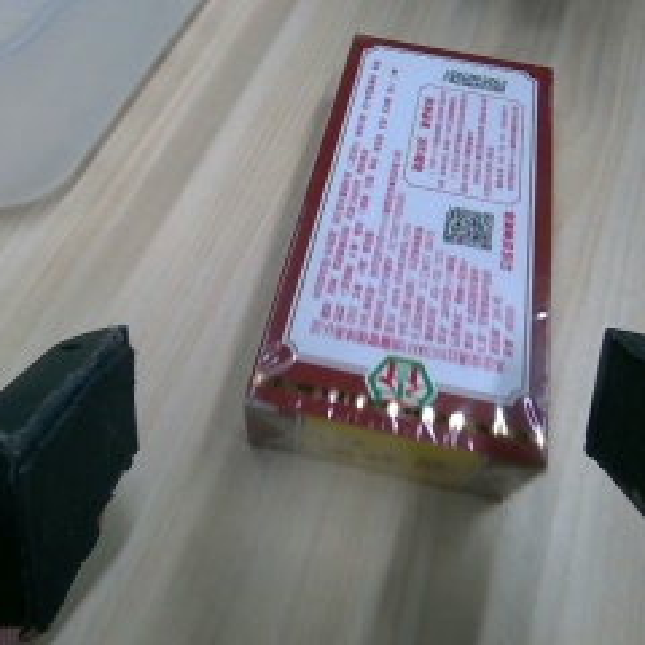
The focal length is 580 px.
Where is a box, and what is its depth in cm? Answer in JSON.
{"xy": [401, 377], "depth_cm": 11.5}
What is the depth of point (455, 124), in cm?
15.0
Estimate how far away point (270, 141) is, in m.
0.180
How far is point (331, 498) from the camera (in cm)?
12.6
